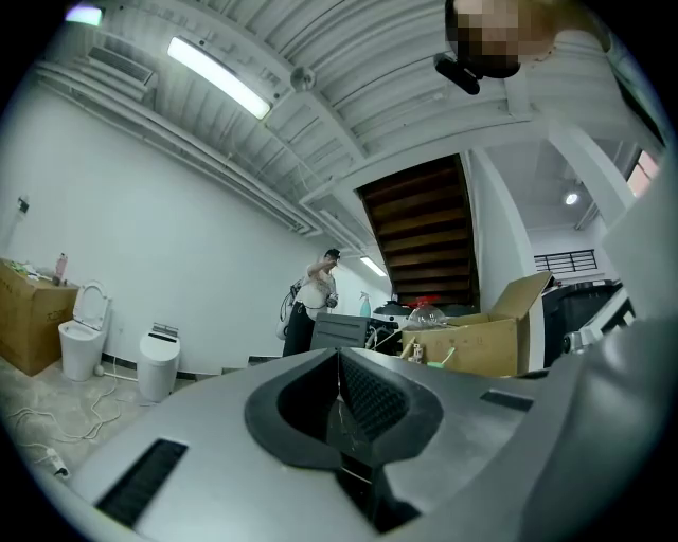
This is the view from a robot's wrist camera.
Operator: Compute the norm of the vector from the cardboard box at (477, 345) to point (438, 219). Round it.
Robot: It's about 1.7 metres.
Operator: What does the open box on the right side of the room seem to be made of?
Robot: Brown cardboard
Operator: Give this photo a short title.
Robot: Workroom with two white toilets
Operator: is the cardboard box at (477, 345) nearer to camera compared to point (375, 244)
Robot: yes
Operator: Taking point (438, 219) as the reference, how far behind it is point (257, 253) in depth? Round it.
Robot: 0.5 metres, approximately.
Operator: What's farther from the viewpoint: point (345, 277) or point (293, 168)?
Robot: Point (345, 277) is further away.
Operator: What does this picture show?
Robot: A fisheye view over a grey gripper shows a white-walled room with two toilets on the left, a person standing in the middle, an open box on the right and the underside of a dark staircase behind.
